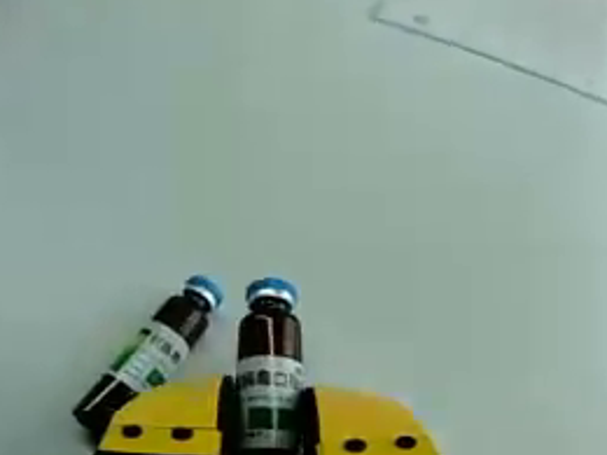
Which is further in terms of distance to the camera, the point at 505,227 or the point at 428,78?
the point at 428,78

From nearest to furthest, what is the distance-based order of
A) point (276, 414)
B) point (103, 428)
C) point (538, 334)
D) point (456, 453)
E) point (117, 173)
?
1. point (276, 414)
2. point (103, 428)
3. point (456, 453)
4. point (538, 334)
5. point (117, 173)

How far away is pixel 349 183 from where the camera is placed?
9.68 inches

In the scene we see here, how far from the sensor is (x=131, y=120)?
25.7cm

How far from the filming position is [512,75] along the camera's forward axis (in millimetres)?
362

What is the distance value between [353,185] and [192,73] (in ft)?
0.442

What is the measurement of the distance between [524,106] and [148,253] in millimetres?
280

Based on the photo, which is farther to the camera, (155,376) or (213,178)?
(213,178)

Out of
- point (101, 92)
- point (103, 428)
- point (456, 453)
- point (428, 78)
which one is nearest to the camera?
point (103, 428)

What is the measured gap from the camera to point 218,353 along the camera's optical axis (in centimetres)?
17.3

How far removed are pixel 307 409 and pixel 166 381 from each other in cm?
6.6

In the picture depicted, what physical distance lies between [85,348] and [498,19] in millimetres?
477

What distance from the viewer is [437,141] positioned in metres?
0.283

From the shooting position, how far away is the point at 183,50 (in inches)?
12.47

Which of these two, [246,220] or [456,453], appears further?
[246,220]

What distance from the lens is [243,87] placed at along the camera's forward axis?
0.293 meters

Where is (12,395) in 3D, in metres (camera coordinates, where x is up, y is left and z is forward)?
(-0.064, 0.100, 0.145)

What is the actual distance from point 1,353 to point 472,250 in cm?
20.6

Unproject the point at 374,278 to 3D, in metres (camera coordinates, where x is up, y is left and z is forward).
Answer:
(-0.022, -0.030, 0.207)

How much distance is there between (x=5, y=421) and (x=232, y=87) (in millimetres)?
228

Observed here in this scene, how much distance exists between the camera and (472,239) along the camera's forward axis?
0.231m

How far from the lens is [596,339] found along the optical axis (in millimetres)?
195

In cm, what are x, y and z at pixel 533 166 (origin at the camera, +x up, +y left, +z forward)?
(3.3, -14.2, 27.8)
